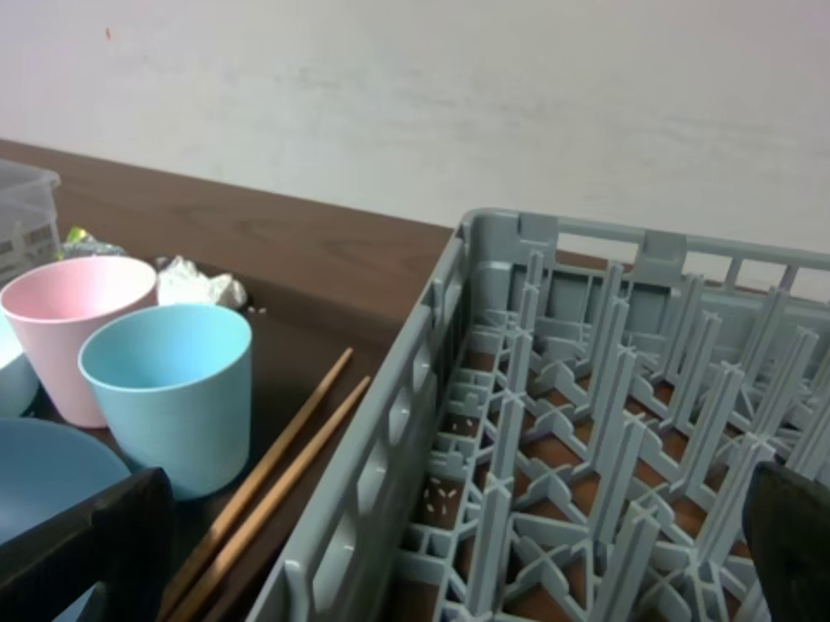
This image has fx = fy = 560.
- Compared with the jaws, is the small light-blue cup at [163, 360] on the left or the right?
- For the small light-blue cup at [163, 360], it's left.
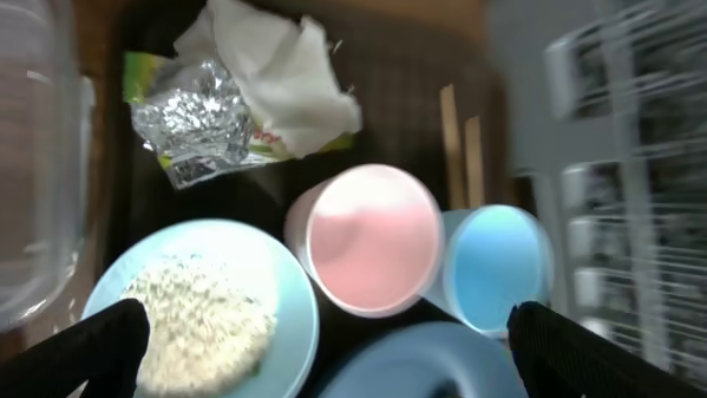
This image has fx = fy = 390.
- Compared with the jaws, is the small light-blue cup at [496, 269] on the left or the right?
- For the small light-blue cup at [496, 269], it's right.
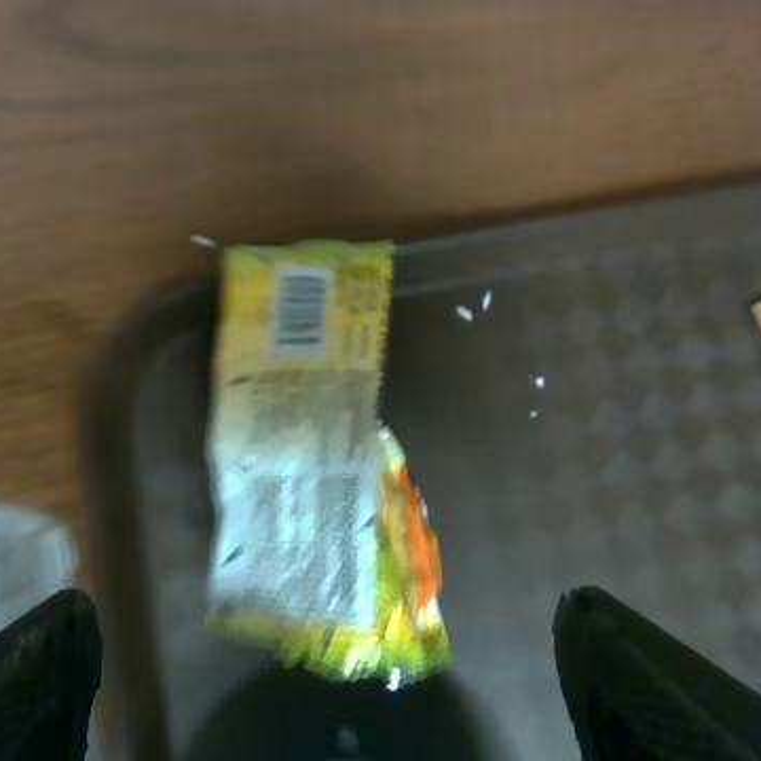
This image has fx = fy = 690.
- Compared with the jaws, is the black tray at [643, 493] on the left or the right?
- For the black tray at [643, 493], it's right.
